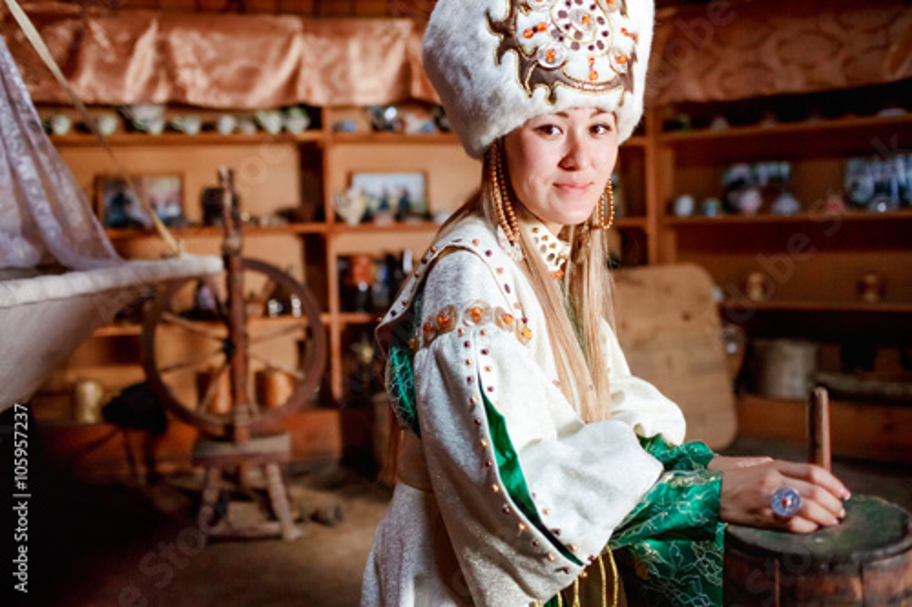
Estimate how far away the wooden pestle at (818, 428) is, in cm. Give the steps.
Endpoints: (817, 386), (820, 467)
Physical size ≈ 9.7 cm
Size in the image = √((820 − 817)² + (467 − 386)²) = 81 px
Focal length ≈ 880 px
Distance from the camera = focal length × physical size ÷ size in the image = 880 × 9.7 ÷ 81 = 105.4 cm
